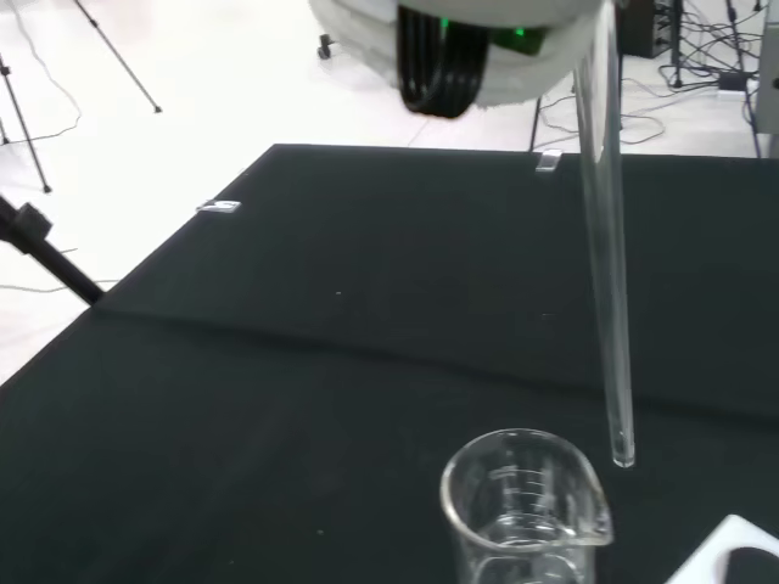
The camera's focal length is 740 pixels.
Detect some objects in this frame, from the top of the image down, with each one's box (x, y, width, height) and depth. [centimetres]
1. black tripod: [0, 196, 103, 109]; 67.1 cm
2. clear glass beaker: [441, 429, 171, 155]; 38.5 cm
3. white plastic part: [668, 515, 111, 69]; 30.0 cm

